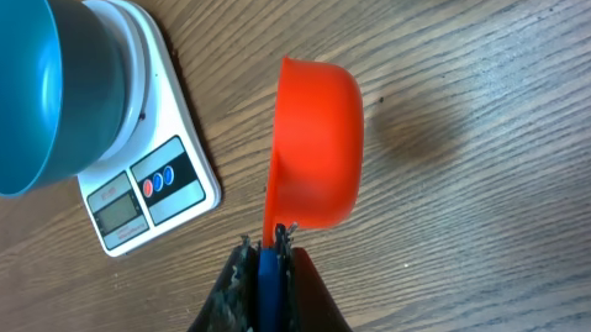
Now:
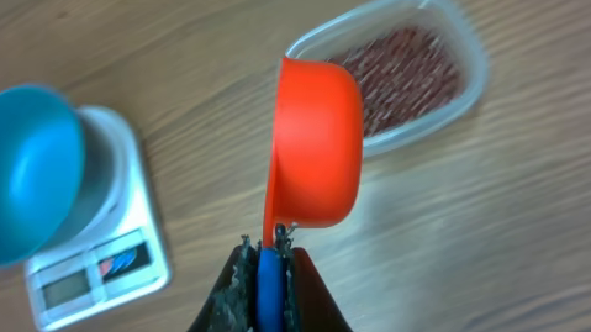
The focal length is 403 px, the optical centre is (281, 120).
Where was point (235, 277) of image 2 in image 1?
on the gripper
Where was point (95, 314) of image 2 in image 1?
[154, 238]
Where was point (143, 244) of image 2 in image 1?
[184, 158]
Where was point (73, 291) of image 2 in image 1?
[126, 215]
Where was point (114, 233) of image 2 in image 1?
[149, 147]
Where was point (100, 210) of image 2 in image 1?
[125, 123]
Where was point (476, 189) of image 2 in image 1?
out of view
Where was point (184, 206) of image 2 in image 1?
[225, 103]
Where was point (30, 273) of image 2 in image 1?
[84, 197]
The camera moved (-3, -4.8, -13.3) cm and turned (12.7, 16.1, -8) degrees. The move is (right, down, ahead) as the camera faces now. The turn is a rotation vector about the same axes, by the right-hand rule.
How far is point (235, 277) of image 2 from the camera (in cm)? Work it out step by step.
Same point in image 1: it moves with the camera, so can't triangulate
Estimated depth ~ 7.3 cm
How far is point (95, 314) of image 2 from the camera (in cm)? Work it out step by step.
Same point in image 1: (154, 238)
Lens distortion: small
With the camera's turn undone = (154, 238) rotated by (-12.7, -16.1, 8) degrees = (-37, 339)
Parallax in x = -37 - 95 = -132 px
Pixels from centre = -37 - 281 = -318 px
Depth = (focal length * move right - pixels from centre * move ahead) / parallax = (403 * (-3) - (-318) * (-13.3)) / (-132) = (-1209 - 4229.4) / (-132) = -5438.4 / (-132) = 41.2 cm
